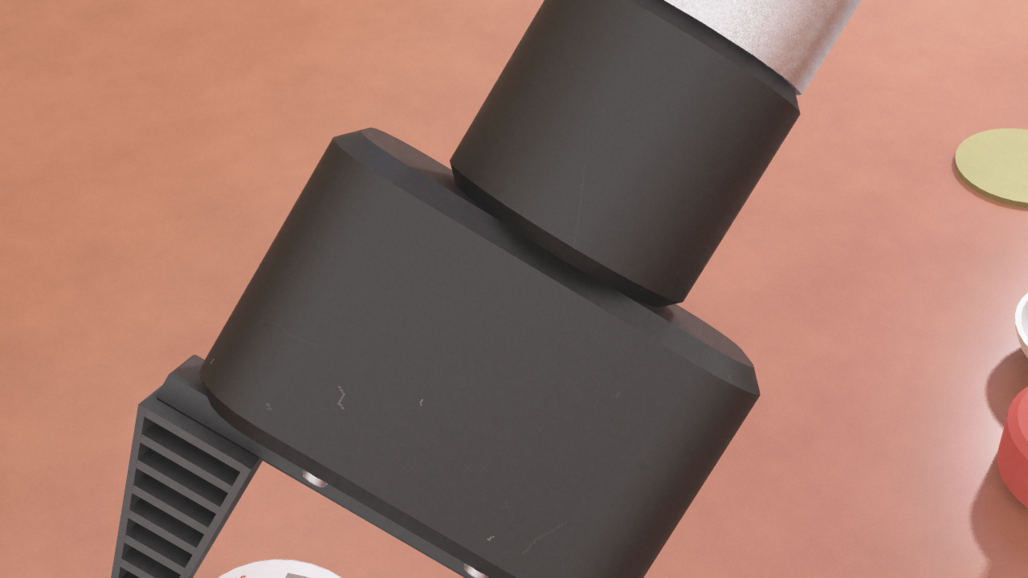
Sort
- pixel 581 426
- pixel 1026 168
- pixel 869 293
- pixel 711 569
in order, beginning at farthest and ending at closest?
pixel 1026 168, pixel 869 293, pixel 711 569, pixel 581 426

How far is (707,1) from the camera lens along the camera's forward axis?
24.1 centimetres

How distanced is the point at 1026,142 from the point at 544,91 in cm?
77.4

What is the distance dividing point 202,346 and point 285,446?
57.5 cm

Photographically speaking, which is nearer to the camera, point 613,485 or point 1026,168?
point 613,485

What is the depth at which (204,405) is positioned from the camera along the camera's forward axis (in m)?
0.267

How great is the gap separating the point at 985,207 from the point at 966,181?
0.026 metres

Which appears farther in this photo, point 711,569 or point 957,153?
point 957,153

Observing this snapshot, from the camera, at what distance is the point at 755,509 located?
2.325 ft

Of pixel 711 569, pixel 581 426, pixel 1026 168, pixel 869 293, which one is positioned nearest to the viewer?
pixel 581 426

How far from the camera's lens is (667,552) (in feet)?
2.259

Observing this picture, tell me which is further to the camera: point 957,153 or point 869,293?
point 957,153

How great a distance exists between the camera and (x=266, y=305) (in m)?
0.254

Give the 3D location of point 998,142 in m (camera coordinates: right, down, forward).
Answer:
(0.319, -0.097, 0.946)

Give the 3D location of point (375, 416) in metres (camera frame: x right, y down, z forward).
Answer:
(-0.024, 0.022, 0.253)

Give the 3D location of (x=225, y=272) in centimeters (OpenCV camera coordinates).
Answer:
(-17.4, -1.0, 86.6)

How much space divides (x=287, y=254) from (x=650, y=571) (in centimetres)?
46.1

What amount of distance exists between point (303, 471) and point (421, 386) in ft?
0.093

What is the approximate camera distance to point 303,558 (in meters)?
0.692

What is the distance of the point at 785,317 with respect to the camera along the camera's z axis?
82.1cm

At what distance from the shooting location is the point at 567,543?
256 millimetres

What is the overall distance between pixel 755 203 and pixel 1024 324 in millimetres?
191

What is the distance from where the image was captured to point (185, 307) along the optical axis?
33.12 inches
